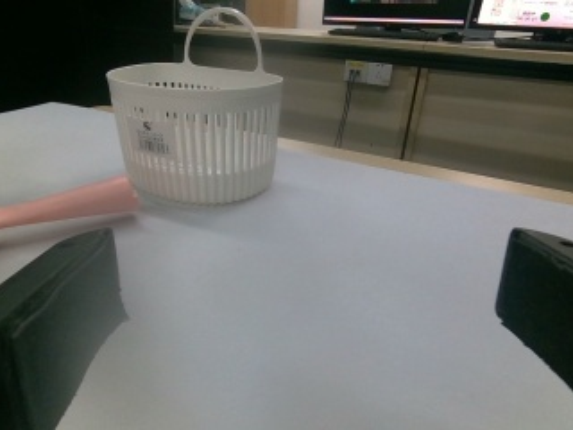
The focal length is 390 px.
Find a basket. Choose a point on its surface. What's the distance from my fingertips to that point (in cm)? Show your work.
Where the fingertips would meet: pixel (302, 236), depth ≈ 11.2 cm
Basket: pixel (197, 111), depth ≈ 30.0 cm
Ahead = object depth - fingertip depth = 30.0 - 11.2 = 18.8 cm
Right of the fingertips ≈ -6.5 cm
Down from the fingertips ≈ -8.5 cm
Total distance = sqrt(ahead^2 + right^2 + down^2) = sqrt(18.8^2 + (-6.5)^2 + (-8.5)^2) = 21.6 cm
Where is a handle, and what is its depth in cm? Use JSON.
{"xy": [255, 36], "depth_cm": 35.8}
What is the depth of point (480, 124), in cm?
136.8
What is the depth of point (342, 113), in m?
1.533
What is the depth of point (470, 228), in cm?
32.1
